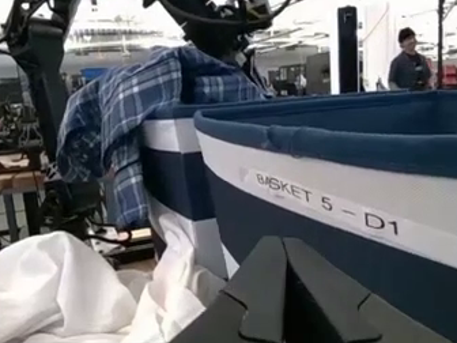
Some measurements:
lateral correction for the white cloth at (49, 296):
left
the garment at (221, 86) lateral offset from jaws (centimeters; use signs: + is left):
3.0
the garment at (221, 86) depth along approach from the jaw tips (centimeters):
40.9
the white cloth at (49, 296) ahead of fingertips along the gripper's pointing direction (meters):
0.261
